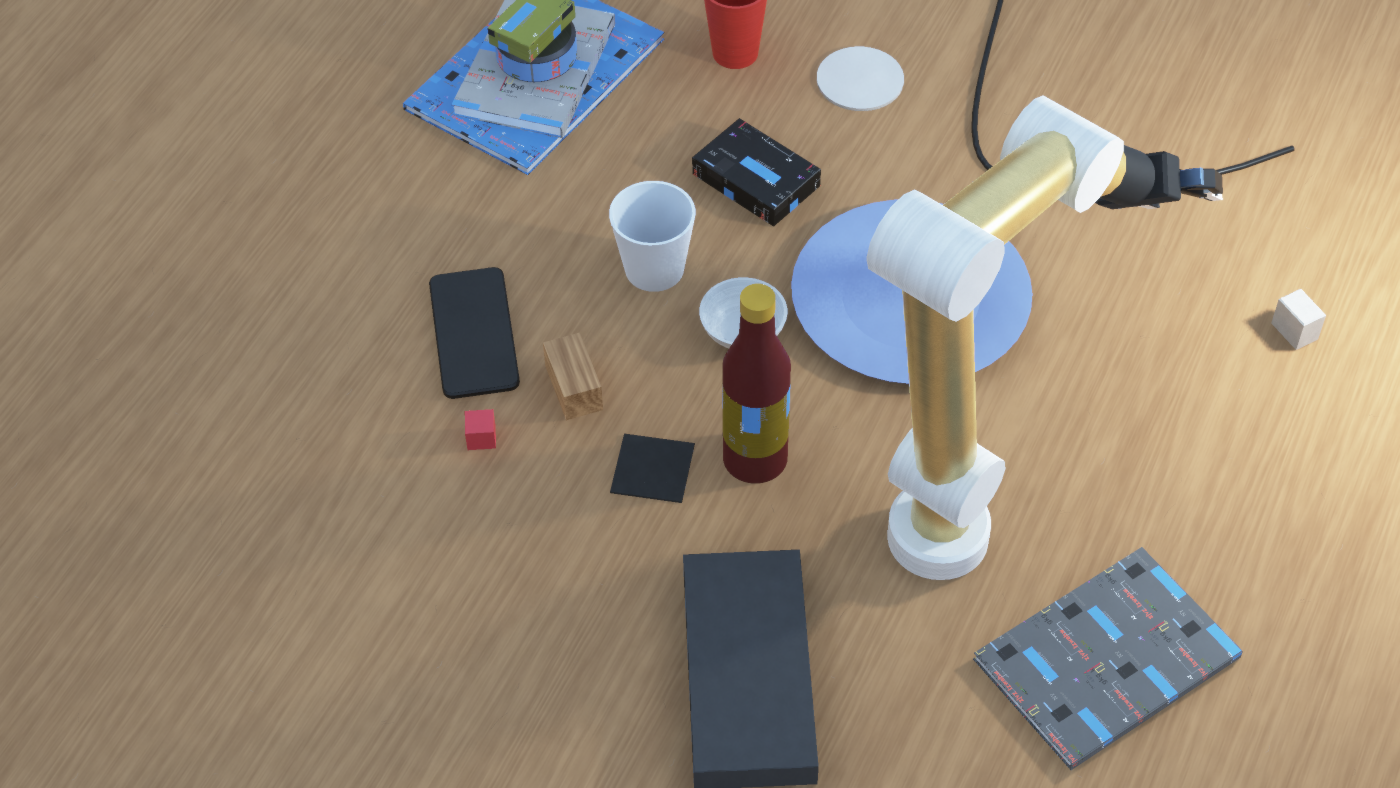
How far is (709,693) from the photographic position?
190.0cm

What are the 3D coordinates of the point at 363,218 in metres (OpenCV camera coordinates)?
(-0.339, -0.177, 2.271)

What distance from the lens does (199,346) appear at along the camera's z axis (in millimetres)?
2173

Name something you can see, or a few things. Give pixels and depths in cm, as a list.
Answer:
- tile (652, 468): 207.7 cm
- cube (480, 429): 207.6 cm

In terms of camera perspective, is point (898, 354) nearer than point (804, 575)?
No

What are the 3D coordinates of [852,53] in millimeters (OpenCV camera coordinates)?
(162, -362, 2400)

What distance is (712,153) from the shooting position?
2283mm

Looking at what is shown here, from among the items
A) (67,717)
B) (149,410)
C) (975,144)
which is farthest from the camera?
(975,144)

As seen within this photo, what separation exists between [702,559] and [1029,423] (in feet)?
1.151

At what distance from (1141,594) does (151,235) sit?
103.3 centimetres

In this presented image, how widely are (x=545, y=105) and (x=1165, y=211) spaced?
64.0 cm

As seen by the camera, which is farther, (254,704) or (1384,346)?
(1384,346)

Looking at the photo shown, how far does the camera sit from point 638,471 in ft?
6.808

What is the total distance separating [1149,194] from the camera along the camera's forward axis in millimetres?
1958

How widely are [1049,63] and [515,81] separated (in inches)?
22.25

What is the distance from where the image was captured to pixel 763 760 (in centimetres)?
186.1

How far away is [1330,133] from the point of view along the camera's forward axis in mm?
2328

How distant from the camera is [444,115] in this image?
92.20 inches
